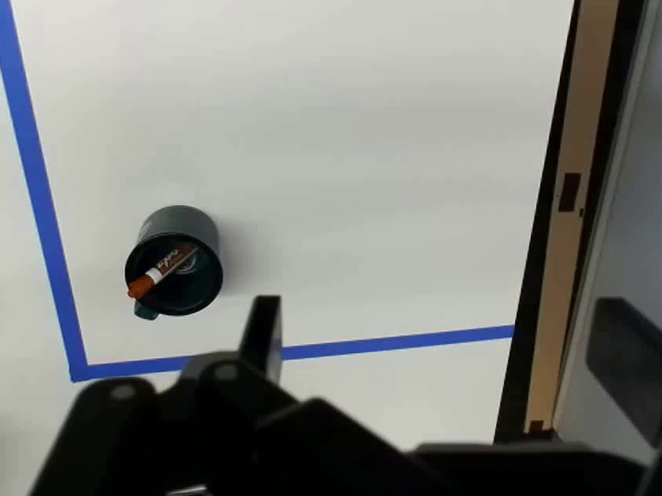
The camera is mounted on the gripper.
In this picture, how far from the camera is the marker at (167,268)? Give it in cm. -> The camera is 64.1cm from the marker at (167,268).
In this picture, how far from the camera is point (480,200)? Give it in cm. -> The camera is 75.8cm from point (480,200).
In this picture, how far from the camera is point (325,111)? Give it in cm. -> The camera is 67.3cm from point (325,111).
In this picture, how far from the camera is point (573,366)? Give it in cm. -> The camera is 193.8cm from point (573,366).
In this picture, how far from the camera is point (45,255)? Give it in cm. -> The camera is 69.5cm from point (45,255).
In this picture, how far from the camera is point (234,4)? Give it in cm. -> The camera is 60.7cm from point (234,4).
